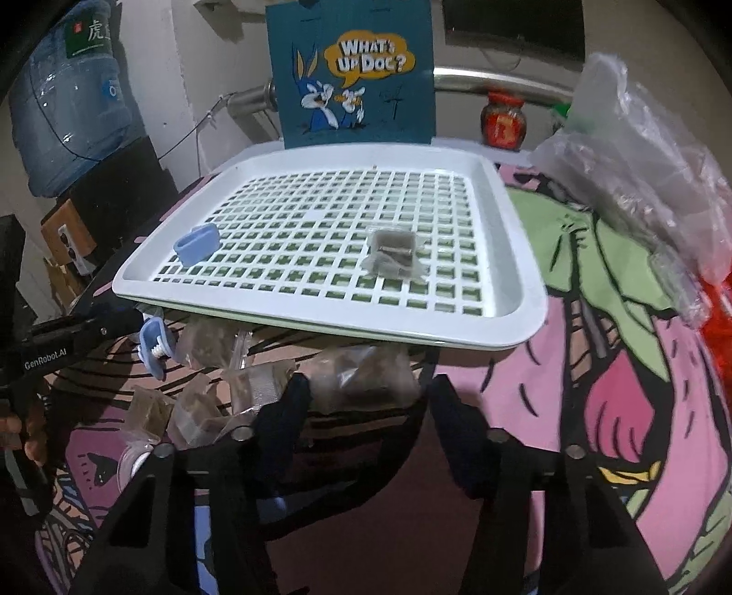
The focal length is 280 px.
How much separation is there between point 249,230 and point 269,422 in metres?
0.20

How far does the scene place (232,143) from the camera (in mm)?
503

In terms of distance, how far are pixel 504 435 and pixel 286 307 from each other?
0.10 metres

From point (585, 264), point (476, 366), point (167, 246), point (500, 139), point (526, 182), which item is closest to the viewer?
point (476, 366)

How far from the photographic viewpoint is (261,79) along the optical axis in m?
0.52

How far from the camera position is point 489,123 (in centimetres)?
36.8

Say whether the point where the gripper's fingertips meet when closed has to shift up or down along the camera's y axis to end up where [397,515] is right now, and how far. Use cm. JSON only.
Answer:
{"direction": "down", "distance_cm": 5.1}

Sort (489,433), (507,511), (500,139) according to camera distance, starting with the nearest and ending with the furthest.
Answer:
(507,511) → (489,433) → (500,139)

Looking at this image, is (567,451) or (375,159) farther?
(375,159)

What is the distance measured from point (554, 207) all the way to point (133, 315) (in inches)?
16.35

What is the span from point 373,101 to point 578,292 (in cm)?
39.8

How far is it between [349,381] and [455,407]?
55mm

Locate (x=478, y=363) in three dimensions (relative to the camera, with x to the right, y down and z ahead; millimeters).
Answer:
(59, 30, 140)

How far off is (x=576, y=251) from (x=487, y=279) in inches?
4.46

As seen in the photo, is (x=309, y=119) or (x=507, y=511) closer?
(x=507, y=511)

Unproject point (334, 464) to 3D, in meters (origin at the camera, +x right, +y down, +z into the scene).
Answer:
(-0.015, 0.071, 0.112)

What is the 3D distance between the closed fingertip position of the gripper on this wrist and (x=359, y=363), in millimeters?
12

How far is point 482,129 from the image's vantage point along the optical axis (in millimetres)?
390

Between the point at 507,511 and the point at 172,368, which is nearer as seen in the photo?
the point at 507,511

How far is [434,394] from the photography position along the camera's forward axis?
10.3 cm

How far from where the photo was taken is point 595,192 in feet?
0.73

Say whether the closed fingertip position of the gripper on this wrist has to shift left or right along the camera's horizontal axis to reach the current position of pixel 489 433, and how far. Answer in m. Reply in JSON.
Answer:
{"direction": "right", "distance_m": 0.037}

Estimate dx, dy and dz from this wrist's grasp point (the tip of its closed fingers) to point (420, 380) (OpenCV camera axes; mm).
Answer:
(26, 1, 8)

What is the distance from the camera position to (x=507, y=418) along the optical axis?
0.385 feet

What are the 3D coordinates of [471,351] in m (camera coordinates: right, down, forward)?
(0.056, 0.024, 0.145)

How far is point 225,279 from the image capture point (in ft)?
0.61

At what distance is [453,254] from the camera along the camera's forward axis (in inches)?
7.23
